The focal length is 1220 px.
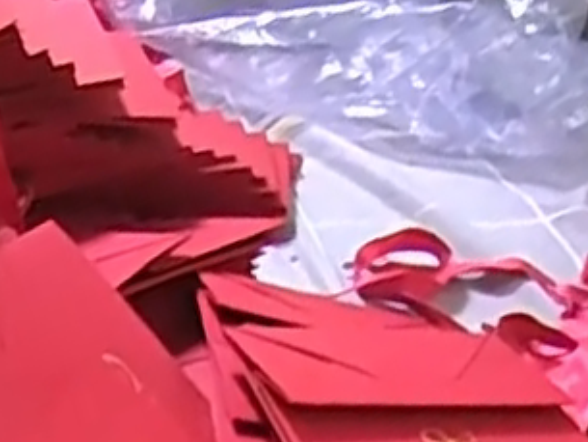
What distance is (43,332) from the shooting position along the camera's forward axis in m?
0.426

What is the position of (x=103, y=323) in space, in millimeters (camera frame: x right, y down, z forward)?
(-75, 40, 483)

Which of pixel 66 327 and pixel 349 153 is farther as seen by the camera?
pixel 349 153

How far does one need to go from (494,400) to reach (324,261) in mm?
249

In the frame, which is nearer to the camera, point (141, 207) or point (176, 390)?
point (176, 390)

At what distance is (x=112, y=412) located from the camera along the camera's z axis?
42.9 centimetres

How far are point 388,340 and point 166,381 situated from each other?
0.113 metres

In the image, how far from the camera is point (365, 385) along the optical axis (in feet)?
1.655

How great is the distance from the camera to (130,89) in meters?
0.701

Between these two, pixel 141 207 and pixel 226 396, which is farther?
pixel 141 207

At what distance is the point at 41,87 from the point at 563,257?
1.102 feet

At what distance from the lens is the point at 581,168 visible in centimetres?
89.1

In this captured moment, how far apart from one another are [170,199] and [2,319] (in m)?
0.328

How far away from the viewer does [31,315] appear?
0.428 metres

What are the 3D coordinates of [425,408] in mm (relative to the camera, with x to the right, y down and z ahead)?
(54, 76, 501)

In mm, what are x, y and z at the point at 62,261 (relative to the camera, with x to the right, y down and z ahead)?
(-92, 16, 490)

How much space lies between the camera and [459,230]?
0.764 meters

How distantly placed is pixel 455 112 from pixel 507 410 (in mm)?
450

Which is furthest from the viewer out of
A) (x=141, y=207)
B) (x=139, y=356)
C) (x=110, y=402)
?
(x=141, y=207)

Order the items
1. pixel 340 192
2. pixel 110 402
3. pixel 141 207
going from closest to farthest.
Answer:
pixel 110 402, pixel 141 207, pixel 340 192

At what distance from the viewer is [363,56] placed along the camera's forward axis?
0.948 meters

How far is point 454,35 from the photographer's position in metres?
0.943

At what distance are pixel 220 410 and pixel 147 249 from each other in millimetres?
147
